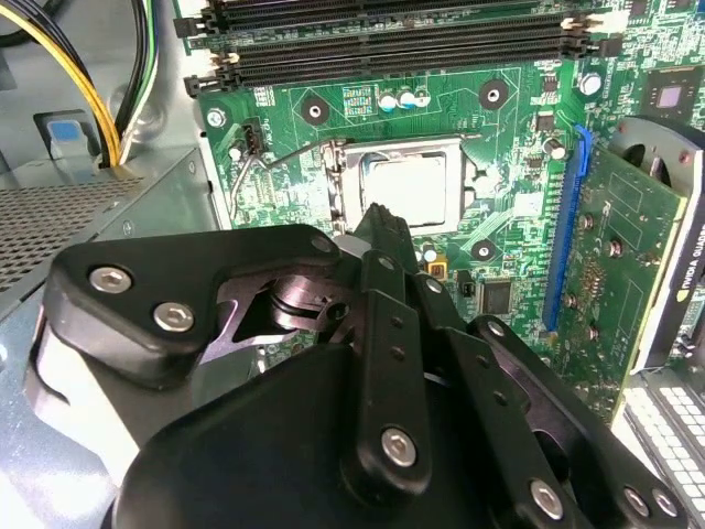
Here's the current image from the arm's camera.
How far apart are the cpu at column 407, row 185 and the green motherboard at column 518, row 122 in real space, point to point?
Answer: My estimate is 5.4 cm.
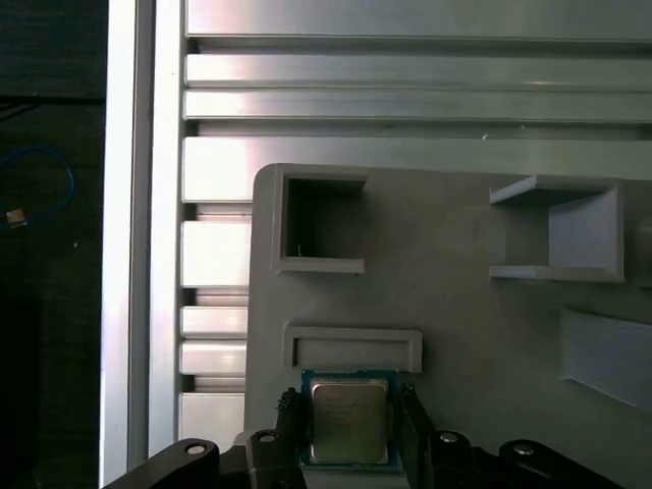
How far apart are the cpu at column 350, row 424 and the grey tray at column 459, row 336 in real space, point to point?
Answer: My estimate is 6.6 cm.
